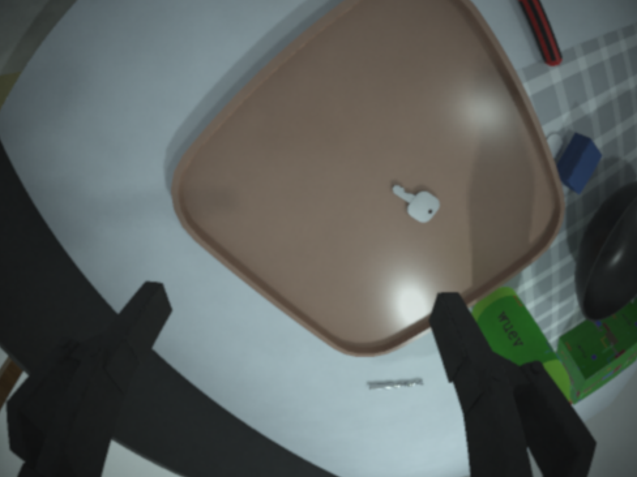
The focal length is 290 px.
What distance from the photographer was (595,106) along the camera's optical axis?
16.6 centimetres

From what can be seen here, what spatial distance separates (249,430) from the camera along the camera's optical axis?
16.79 inches

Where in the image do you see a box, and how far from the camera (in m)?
[602,349], 0.259 m

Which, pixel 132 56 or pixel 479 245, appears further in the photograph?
pixel 479 245

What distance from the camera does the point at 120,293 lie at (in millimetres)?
277

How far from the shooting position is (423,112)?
0.604ft

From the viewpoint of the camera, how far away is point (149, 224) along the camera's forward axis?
233mm

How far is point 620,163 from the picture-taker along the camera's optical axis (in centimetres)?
19.0

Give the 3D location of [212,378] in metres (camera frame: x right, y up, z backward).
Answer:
(-0.146, -0.192, -0.353)

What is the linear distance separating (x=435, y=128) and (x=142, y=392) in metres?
0.408

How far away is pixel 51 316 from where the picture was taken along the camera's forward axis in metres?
0.205

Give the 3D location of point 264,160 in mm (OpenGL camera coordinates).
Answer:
(-39, 56, -203)

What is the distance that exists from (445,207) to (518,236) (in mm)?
91

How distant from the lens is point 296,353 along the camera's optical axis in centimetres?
31.7

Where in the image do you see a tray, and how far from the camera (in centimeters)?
(345, 155), 20.2 centimeters

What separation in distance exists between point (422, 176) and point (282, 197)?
0.349ft

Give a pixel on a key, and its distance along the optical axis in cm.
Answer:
(418, 203), 21.6 cm

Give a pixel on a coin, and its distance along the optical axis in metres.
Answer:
[555,144], 0.188 metres

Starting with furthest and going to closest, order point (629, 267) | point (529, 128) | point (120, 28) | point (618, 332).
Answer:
point (618, 332) > point (629, 267) > point (529, 128) > point (120, 28)

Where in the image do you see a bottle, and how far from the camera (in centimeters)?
(517, 334), 21.6 centimeters

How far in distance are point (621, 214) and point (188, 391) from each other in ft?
1.788

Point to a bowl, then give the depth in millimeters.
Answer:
[619, 253], 237 millimeters

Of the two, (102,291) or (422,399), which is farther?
(422,399)
